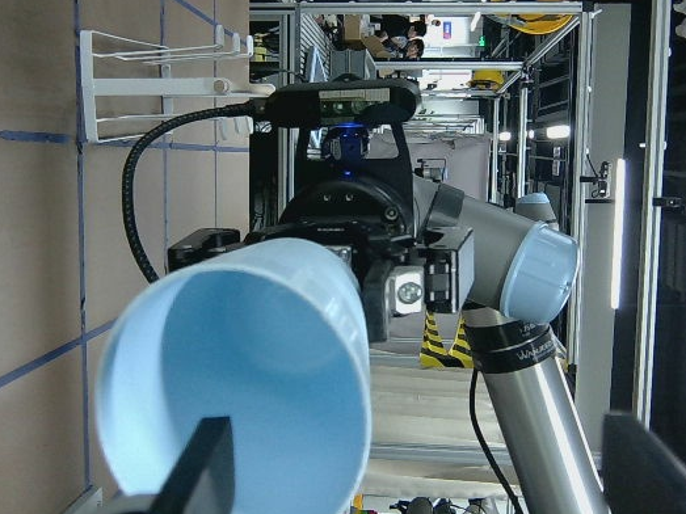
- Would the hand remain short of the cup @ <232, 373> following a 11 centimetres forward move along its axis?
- no
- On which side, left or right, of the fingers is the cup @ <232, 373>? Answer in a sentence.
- With the gripper as reference, the cup @ <232, 373> sits to the left.
